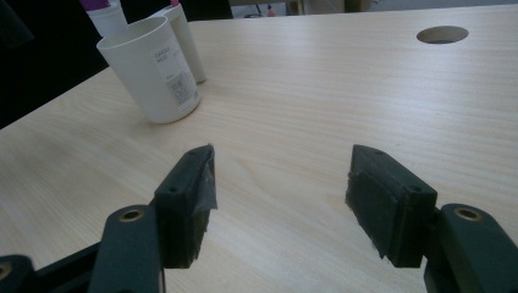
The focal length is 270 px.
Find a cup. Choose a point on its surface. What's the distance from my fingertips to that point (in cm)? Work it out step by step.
Where the fingertips would meet: at (279, 161), depth ≈ 11.2 cm
Cup: at (141, 51), depth ≈ 24.8 cm
Ahead = object depth - fingertip depth = 24.8 - 11.2 = 13.6 cm
Right of the fingertips ≈ -11.9 cm
Down from the fingertips ≈ -9.5 cm
Straight-line distance = √(ahead² + right² + down²) = √(13.6² + (-11.9)² + (-9.5)²) = 20.4 cm
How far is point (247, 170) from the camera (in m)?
0.222
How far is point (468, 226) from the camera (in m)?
0.061
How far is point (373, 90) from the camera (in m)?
0.258
